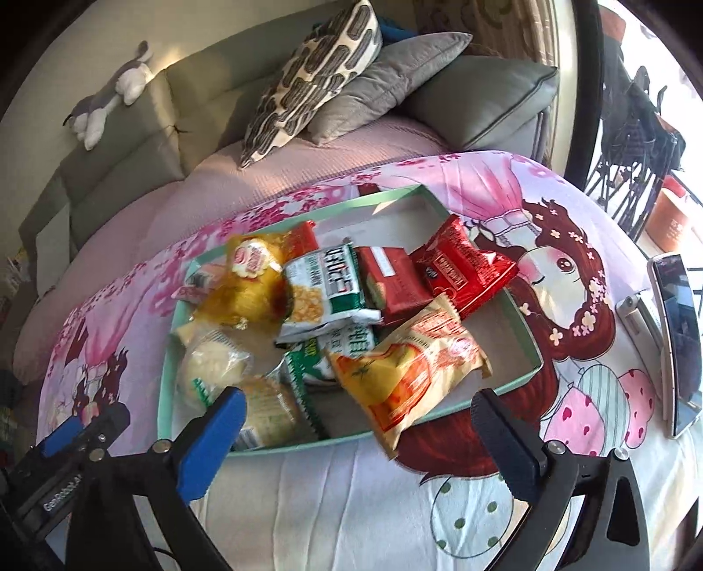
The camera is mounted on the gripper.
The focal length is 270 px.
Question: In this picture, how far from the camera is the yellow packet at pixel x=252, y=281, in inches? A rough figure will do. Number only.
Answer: 8

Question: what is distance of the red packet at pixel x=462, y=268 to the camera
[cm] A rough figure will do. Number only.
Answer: 18

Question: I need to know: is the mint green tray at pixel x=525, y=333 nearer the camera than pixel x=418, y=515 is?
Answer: nope

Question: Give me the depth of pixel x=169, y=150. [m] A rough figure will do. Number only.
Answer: 0.70

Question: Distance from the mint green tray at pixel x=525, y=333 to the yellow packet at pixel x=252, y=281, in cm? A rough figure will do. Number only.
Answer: 20

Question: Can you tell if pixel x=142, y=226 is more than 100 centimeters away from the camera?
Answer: nope

